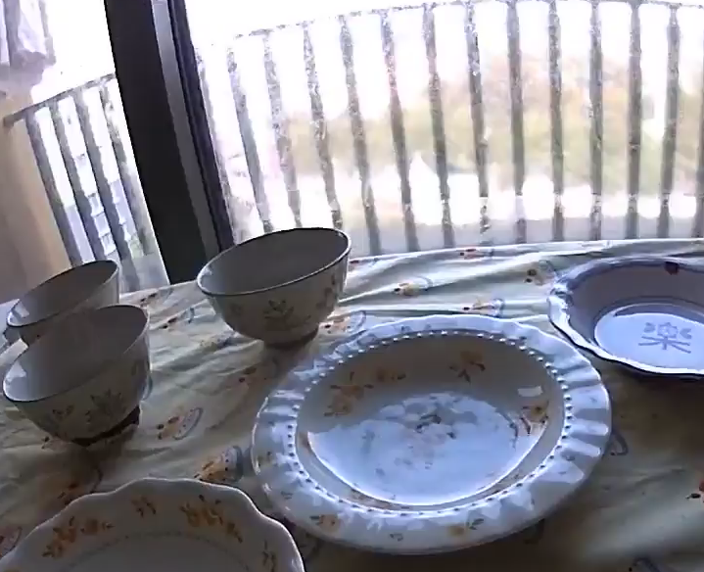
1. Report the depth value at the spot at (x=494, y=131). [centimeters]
76.4 centimeters.
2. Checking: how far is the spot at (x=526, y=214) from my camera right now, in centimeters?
80.4 centimeters.
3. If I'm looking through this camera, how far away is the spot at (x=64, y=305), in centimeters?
58.6 centimeters.
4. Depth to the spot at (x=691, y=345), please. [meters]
0.385 meters.
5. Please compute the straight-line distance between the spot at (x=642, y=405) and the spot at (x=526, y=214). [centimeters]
49.4 centimeters.
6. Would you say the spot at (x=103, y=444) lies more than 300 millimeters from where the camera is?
Yep.
